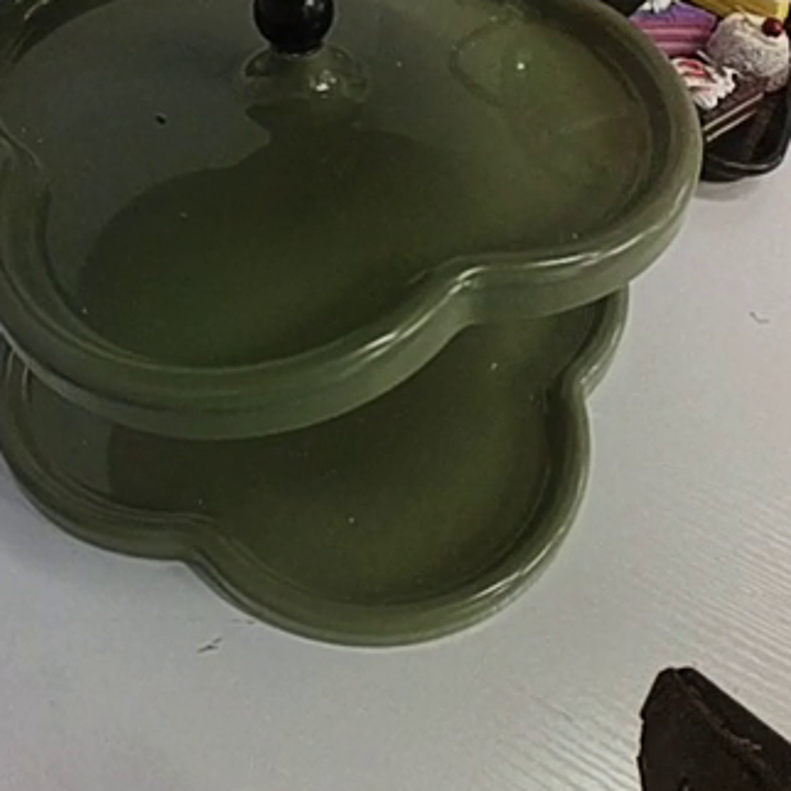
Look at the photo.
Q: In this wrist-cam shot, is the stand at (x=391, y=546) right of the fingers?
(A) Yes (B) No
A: A
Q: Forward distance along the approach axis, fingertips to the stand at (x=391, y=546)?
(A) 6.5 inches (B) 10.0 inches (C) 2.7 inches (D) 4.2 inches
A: A
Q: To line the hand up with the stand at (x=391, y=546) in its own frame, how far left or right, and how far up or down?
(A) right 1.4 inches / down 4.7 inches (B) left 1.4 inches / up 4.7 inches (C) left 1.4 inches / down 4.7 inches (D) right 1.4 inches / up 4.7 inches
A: A
